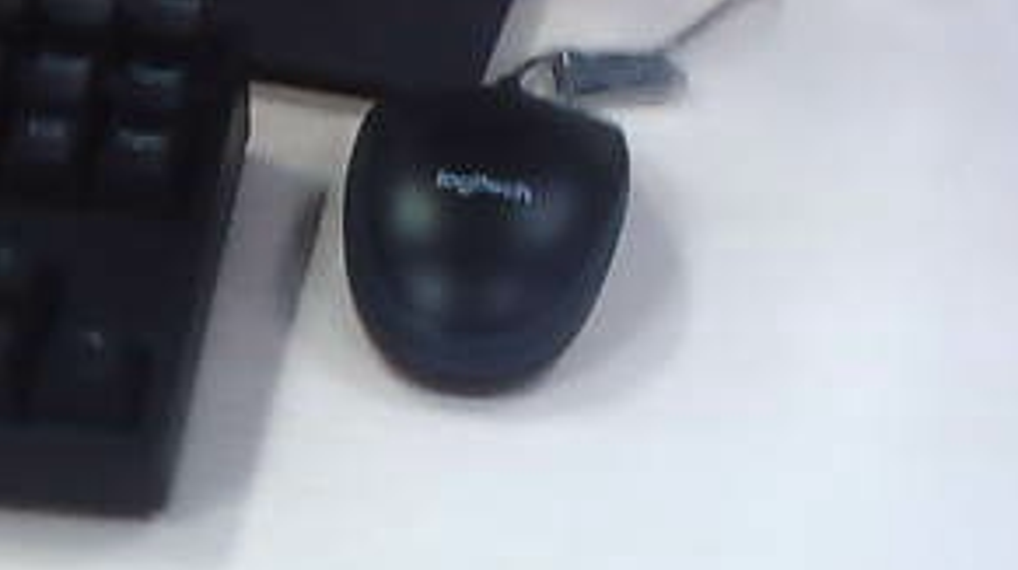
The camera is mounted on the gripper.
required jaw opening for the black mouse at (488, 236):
2.4 in
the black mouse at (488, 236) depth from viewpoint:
12.7 in
